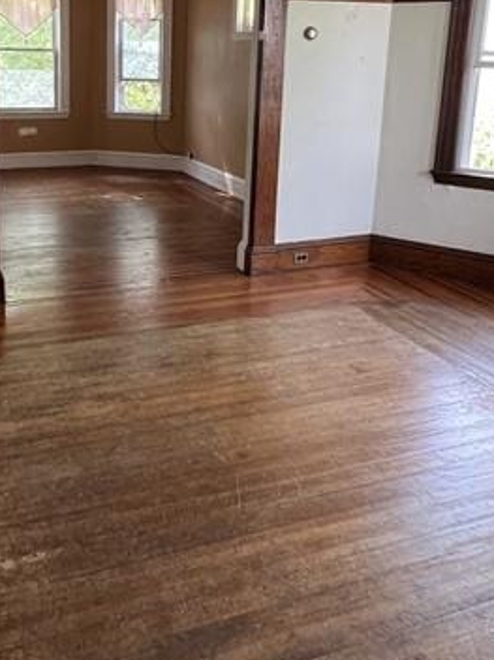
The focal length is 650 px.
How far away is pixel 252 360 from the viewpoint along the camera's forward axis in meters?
3.47

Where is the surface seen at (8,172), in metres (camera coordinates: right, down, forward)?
(-2.80, -1.84, 7.23)

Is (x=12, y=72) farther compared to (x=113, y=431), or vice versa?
(x=12, y=72)

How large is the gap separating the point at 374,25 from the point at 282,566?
3592mm

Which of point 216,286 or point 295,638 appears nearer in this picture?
point 295,638

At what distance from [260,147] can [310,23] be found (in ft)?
2.89

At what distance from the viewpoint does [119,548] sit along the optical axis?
220 centimetres

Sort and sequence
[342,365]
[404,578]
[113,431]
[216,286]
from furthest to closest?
[216,286], [342,365], [113,431], [404,578]

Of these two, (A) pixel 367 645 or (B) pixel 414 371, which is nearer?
(A) pixel 367 645

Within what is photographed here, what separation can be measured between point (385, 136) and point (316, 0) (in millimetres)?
1105

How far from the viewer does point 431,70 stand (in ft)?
14.5

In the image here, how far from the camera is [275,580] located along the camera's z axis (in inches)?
85.1

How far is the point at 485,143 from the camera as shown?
4.49m

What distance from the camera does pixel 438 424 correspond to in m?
3.08

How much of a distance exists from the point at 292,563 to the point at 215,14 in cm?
585

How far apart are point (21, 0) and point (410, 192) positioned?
5110 mm

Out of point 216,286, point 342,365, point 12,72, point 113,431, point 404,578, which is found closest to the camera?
point 404,578

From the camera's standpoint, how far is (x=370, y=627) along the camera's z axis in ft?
6.75

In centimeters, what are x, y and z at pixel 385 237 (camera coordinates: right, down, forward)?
(99, -71, 495)

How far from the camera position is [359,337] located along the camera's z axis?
12.5ft

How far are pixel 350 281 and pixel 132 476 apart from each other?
258cm

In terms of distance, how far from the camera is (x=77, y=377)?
3138mm

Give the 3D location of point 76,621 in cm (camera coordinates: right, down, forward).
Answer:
(-48, 77, 194)
